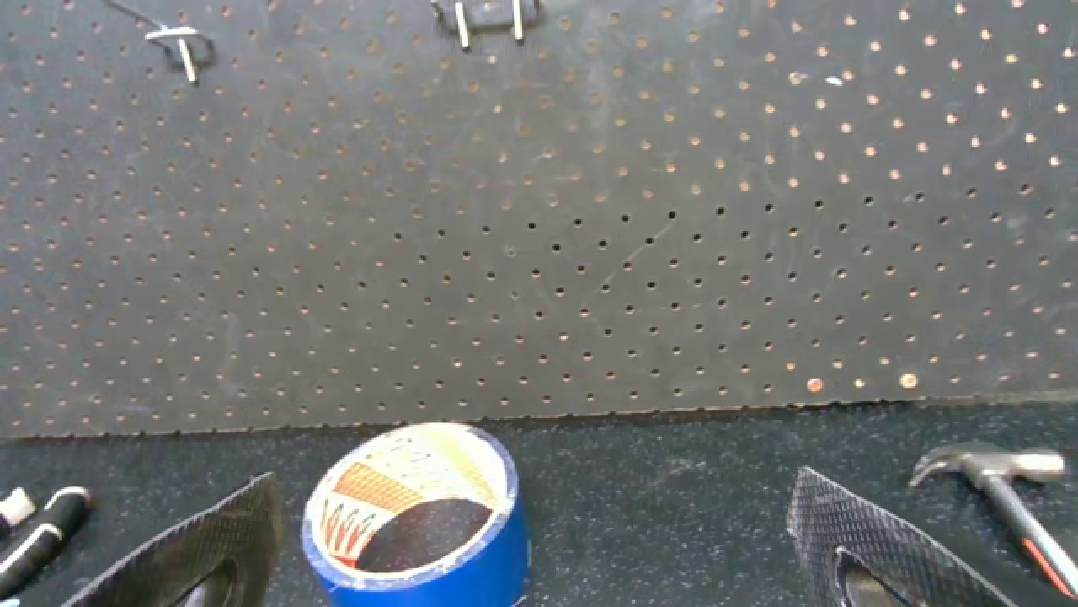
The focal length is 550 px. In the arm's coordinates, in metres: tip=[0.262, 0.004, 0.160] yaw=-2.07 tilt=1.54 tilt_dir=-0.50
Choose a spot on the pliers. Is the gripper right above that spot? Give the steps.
Pliers: pixel (37, 520)
Spot straight below the gripper: below the picture
Gap right in the picture ≈ -0.295 m
Gap up in the picture ≈ 0.128 m
Picture right, in the arm's axes = (cos(yaw), sin(yaw)) = (cos(-2.07), sin(-2.07)) = (-0.479, -0.878)
Picture up, in the arm's axes = (-sin(yaw), cos(yaw)) = (0.878, -0.479)
Move = gap right · picture right + gap up · picture up = -0.295 · (-0.479, -0.878) + 0.128 · (0.878, -0.479) = (0.254, 0.198) m
New position = tip + move = (0.262, 0.004) + (0.254, 0.198) = (0.516, 0.202) m
Distance to move = √(0.254² + 0.198²) = 0.322 m
Lined up (within 0.02 m)? 0.322 ≥ 0.02, so no
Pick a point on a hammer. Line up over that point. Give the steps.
Hammer: pixel (994, 478)
Spot straight below the gripper: below the picture
Gap right in the picture ≈ 0.198 m
Gap up in the picture ≈ 0.115 m
Picture right, in the arm's axes = (cos(yaw), sin(yaw)) = (cos(-2.07), sin(-2.07)) = (-0.479, -0.878)
Picture up, in the arm's axes = (-sin(yaw), cos(yaw)) = (0.878, -0.479)
Move = gap right · picture right + gap up · picture up = 0.198 · (-0.479, -0.878) + 0.115 · (0.878, -0.479) = (0.006, -0.229) m
New position = tip + move = (0.262, 0.004) + (0.006, -0.229) = (0.268, -0.225) m
Distance to move = √(0.006² + (-0.229)²) = 0.229 m
Lined up before the move (within 0.02 m)? 0.229 ≥ 0.02, so no
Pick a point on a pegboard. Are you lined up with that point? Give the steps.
Pegboard: pixel (640, 220)
Spot straight below the gripper: below the picture
Gap right in the picture ≈ 0.049 m
Gap up in the picture ≈ 0.216 m
Picture right, in the arm's axes = (cos(yaw), sin(yaw)) = (cos(-2.07), sin(-2.07)) = (-0.479, -0.878)
Picture up, in the arm's axes = (-sin(yaw), cos(yaw)) = (0.878, -0.479)
Move = gap right · picture right + gap up · picture up = 0.049 · (-0.479, -0.878) + 0.216 · (0.878, -0.479) = (0.166, -0.146) m
New position = tip + move = (0.262, 0.004) + (0.166, -0.146) = (0.428, -0.142) m
Distance to move = √(0.166² + (-0.146)²) = 0.221 m
Lined up (within 0.02 m)? 0.221 ≥ 0.02, so no
